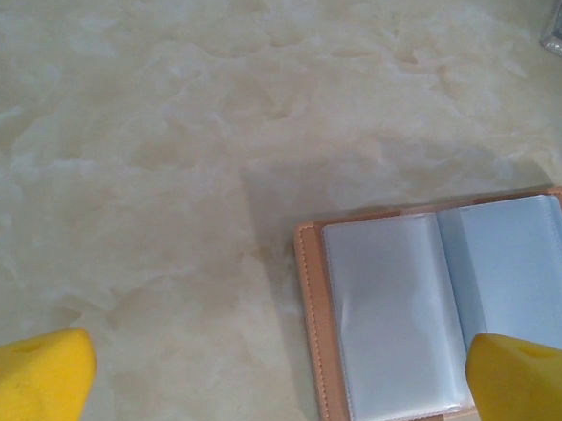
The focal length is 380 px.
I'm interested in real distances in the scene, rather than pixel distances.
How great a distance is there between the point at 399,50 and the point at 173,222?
16.4 centimetres

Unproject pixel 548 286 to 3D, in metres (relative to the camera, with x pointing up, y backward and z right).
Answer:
(-0.040, -0.193, 0.138)

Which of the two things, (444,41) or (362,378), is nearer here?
(362,378)

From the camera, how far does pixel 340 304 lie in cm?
18.7

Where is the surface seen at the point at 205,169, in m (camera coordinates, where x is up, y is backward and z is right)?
(0.021, -0.196, -0.039)

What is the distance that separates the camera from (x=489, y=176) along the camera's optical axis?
0.21 meters

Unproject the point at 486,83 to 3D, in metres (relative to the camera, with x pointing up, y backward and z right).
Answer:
(0.076, -0.225, 0.123)

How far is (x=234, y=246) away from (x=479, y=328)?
0.419ft

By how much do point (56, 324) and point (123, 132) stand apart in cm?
9.9

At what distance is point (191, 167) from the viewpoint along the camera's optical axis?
19.5 centimetres

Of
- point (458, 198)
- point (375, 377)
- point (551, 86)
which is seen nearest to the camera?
point (375, 377)

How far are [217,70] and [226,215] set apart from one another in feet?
0.27

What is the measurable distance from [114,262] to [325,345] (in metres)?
0.11

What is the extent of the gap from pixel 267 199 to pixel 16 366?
5.41 inches

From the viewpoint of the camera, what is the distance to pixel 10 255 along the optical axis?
17.7 cm

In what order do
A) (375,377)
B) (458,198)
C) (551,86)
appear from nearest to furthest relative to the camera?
(375,377)
(458,198)
(551,86)

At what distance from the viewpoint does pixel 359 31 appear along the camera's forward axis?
8.77 inches

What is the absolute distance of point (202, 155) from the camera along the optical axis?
0.20m

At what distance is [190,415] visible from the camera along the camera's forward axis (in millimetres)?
171

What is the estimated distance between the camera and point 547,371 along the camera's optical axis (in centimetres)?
7.0

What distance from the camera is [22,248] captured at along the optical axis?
7.00 inches

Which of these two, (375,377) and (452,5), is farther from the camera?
(452,5)

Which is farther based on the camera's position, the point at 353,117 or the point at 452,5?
the point at 452,5
